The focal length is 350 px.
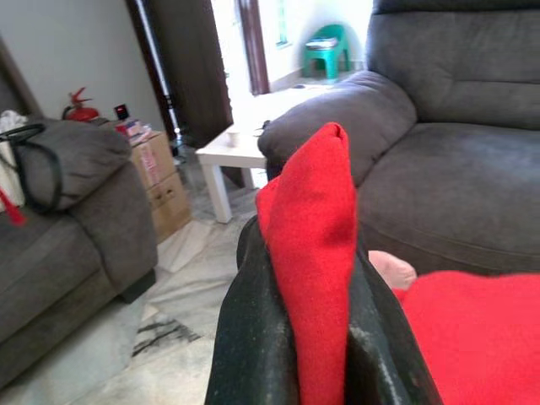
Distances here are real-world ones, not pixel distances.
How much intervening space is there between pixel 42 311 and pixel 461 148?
111.8 centimetres

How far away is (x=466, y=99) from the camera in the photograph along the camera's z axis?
950mm

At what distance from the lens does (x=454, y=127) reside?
0.943m

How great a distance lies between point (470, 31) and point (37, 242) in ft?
4.077

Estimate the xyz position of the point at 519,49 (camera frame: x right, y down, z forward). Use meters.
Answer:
(0.639, -0.393, 0.880)

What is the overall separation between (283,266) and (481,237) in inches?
27.54

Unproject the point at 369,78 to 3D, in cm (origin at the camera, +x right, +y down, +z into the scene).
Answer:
(30.4, -38.0, 105.9)

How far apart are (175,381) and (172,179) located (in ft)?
2.380

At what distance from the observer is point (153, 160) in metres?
1.244

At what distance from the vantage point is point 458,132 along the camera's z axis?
91.3 cm

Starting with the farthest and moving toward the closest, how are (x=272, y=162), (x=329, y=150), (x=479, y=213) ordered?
1. (x=272, y=162)
2. (x=479, y=213)
3. (x=329, y=150)

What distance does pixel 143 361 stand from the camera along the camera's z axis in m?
0.924

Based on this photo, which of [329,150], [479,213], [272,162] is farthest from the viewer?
[272,162]

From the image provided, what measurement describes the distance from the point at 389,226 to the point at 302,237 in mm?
713

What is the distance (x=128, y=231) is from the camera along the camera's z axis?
99.9cm

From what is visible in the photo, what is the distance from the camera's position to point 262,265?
0.216ft

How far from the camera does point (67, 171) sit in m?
0.833

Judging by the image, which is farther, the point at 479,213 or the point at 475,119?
the point at 475,119

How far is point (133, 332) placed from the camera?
100.7cm

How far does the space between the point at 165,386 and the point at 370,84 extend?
100.7cm

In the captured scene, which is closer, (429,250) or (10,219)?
(429,250)

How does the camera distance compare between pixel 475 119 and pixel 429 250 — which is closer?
pixel 429 250

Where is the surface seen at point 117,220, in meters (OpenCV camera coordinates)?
(-0.438, 0.055, 0.964)
